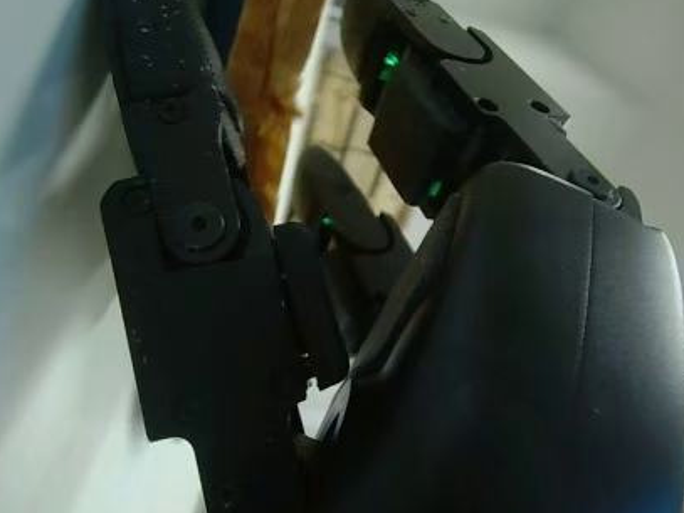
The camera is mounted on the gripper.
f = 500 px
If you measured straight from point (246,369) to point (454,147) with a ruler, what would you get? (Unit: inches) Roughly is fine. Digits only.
2
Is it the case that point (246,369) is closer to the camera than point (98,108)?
yes
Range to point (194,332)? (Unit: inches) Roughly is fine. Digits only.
3
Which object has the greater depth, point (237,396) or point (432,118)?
point (432,118)
